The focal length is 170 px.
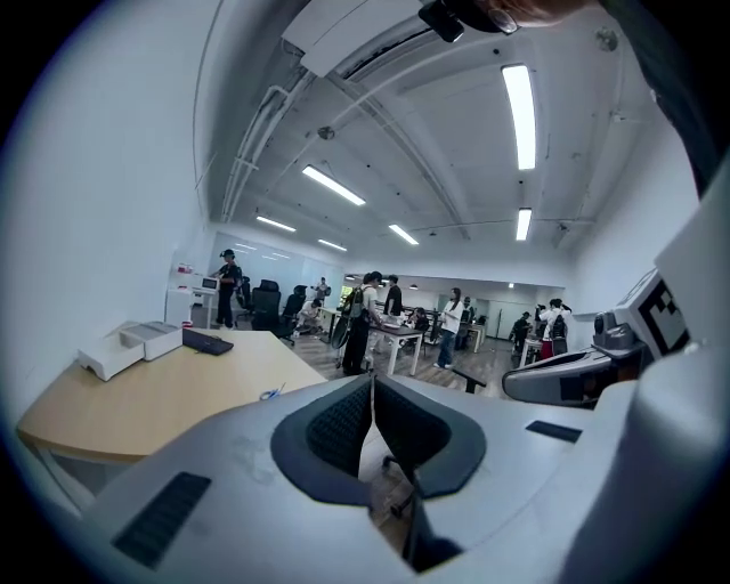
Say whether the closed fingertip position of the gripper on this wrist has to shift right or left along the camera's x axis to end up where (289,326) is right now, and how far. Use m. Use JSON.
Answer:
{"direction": "left", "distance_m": 1.303}

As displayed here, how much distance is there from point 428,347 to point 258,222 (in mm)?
6230

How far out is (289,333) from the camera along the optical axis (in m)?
2.36

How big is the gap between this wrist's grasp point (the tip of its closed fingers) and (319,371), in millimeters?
2429

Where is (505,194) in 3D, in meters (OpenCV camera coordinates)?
(2.522, -1.779, 2.423)

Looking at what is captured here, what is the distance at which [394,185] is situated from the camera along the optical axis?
3255mm

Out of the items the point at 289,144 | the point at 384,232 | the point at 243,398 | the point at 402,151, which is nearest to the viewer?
the point at 243,398

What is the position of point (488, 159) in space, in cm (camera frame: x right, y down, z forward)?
(177.7, -195.5, 186.3)

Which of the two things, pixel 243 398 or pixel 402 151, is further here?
pixel 402 151

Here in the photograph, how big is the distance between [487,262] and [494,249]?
0.44m

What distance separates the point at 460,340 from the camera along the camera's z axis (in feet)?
15.22

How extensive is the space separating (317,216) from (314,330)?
370.7 cm

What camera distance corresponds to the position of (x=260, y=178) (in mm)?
3391

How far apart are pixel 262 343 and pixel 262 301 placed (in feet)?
5.72

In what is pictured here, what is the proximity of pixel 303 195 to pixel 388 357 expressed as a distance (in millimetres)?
4532

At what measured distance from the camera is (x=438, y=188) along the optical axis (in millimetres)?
2705

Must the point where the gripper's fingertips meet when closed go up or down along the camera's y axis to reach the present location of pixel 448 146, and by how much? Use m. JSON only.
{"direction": "up", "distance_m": 2.123}

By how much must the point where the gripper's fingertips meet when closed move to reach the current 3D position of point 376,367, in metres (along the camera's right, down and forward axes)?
(0.132, 1.195, 2.555)

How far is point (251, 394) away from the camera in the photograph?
44.9 centimetres

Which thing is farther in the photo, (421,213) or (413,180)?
(421,213)

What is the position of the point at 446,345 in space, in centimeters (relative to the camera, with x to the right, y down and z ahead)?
(151.2, 104.5, 309.5)

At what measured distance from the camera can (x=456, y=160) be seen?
2103 mm

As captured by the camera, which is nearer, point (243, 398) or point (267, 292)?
point (243, 398)

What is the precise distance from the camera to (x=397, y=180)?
3.08 meters

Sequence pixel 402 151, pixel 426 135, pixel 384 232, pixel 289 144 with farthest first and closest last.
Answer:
pixel 384 232
pixel 289 144
pixel 402 151
pixel 426 135

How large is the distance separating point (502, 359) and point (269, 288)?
575.1cm

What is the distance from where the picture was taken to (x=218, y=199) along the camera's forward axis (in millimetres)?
3267
